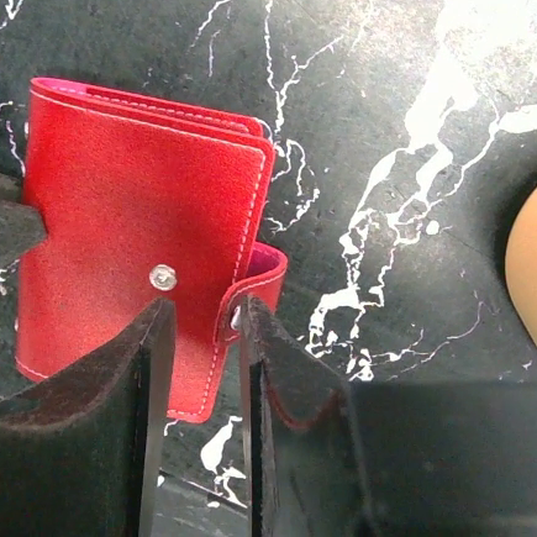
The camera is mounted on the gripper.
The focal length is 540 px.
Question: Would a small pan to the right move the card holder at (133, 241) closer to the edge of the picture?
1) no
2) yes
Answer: 2

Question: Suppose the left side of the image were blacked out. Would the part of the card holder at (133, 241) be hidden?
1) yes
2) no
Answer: 1

